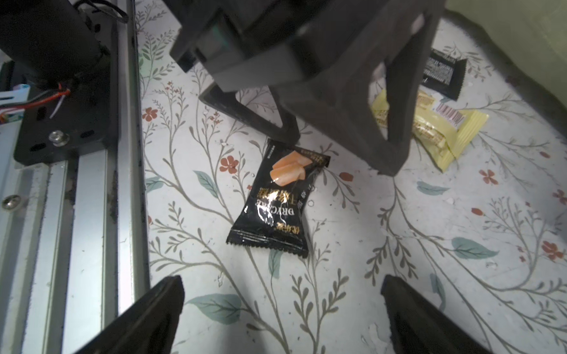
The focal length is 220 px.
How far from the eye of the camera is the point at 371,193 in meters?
0.171

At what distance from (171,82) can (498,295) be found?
31.1cm

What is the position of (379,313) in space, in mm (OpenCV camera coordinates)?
(60, 79, 137)

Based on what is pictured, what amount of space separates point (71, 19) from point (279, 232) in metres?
0.230

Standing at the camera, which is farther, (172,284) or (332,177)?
(332,177)

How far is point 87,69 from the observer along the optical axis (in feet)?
0.626

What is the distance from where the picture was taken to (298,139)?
0.590ft

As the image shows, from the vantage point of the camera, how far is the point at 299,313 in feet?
0.444

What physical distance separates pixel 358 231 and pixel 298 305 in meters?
0.063

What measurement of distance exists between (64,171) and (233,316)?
171 mm

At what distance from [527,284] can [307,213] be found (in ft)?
0.494

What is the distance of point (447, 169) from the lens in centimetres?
18.3

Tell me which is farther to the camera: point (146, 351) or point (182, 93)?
point (182, 93)

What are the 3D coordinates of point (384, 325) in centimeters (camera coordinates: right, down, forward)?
(6.1, 8.4, 13.4)

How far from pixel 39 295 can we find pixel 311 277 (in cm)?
17.0

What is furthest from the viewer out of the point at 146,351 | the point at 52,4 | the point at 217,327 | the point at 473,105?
the point at 473,105

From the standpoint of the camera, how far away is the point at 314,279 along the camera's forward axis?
144 mm

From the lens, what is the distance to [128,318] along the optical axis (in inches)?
2.79

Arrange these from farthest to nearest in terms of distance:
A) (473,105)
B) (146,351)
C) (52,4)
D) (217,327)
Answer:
1. (473,105)
2. (52,4)
3. (217,327)
4. (146,351)

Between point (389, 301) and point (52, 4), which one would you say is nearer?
point (389, 301)

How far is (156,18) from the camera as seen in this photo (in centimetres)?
26.4

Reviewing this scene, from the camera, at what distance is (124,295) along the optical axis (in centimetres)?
13.5

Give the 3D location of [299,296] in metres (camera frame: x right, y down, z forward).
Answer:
(0.010, 0.070, 0.139)
